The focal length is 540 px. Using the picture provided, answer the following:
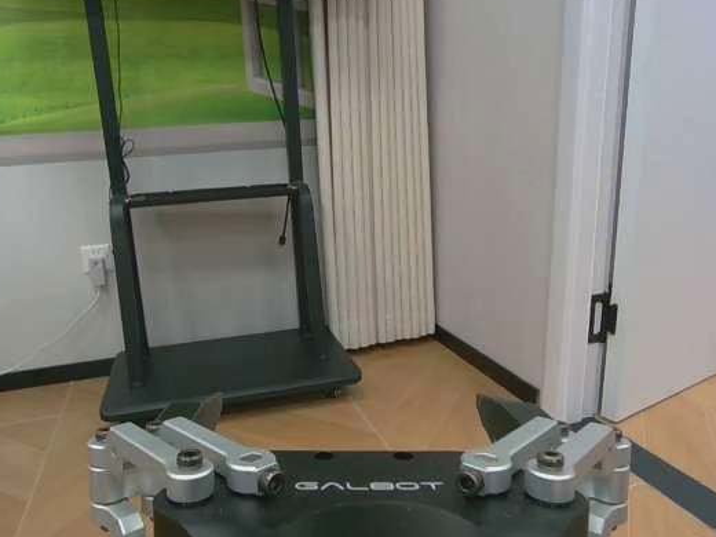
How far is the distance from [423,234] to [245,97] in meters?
0.73

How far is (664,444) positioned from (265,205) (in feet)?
4.27

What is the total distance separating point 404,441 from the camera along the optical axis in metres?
1.26

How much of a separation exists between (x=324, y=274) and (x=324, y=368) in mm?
381

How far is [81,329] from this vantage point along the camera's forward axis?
167.3 centimetres

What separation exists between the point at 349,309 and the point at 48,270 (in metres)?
0.96

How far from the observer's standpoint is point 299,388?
1.46m

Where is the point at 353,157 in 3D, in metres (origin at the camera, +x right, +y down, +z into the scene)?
(-0.017, -0.347, 1.704)

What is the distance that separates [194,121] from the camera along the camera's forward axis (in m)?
1.66

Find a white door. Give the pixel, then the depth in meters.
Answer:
(696, 193), 1.396 meters

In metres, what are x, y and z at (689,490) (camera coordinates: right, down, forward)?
(0.681, 0.459, 1.133)

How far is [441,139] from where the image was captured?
69.02 inches

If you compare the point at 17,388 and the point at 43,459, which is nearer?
the point at 43,459

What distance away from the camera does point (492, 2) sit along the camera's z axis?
1.44 m

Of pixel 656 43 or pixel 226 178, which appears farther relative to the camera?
pixel 226 178

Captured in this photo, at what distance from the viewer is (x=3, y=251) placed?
1.54 metres

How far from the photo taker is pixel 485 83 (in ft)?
4.96

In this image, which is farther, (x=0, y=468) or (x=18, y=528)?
(x=0, y=468)
